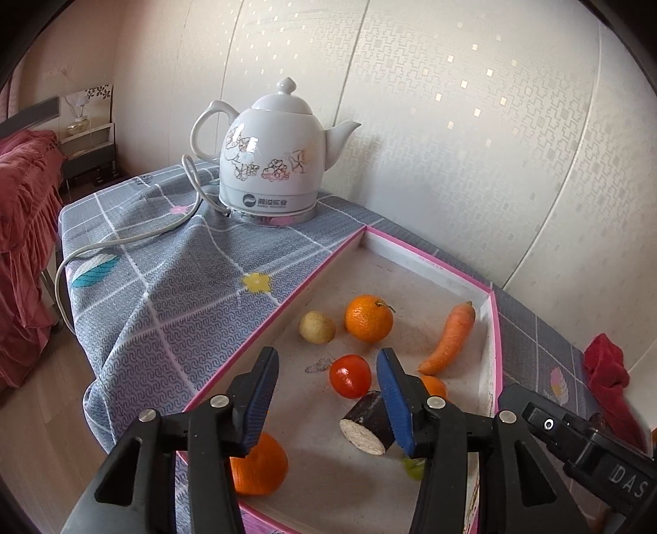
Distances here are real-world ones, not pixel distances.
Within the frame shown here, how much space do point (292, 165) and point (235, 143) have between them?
0.079 metres

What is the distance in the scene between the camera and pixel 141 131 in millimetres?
868

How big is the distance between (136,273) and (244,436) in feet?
0.750

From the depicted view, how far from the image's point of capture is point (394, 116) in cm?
32.9

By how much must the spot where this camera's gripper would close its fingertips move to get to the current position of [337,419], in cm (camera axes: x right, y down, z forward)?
(0.7, 5.4, 2.3)

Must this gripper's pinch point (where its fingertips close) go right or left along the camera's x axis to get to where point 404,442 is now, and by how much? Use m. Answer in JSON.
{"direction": "right", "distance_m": 0.025}

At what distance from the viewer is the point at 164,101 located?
65.0cm

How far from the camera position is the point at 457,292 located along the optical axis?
28.8cm

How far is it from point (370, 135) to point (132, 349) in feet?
1.420

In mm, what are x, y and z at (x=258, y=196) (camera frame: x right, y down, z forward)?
(-85, -111, 292)

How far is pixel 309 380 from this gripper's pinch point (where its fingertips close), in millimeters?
54

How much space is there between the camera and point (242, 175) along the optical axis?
27.4 centimetres

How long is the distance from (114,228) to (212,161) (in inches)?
6.48

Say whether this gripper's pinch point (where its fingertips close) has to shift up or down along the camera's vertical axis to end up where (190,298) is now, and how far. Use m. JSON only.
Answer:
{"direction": "up", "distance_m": 0.025}

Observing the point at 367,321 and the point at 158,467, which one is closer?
the point at 158,467

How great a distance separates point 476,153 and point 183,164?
0.404 m

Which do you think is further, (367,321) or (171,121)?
(171,121)

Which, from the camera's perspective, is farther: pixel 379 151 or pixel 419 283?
pixel 379 151

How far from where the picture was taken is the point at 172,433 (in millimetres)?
61

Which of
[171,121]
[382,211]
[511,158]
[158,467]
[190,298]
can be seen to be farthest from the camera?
[171,121]

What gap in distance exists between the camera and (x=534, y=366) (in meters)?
0.226

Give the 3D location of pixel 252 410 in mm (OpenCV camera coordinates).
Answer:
(-25, 42, 76)

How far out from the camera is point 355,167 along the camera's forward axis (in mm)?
412

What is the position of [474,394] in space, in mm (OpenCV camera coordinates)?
(134, 97, 185)

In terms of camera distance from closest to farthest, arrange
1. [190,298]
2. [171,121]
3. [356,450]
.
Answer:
[356,450], [190,298], [171,121]

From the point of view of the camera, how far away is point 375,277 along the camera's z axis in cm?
28.0

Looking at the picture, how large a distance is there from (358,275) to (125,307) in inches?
9.50
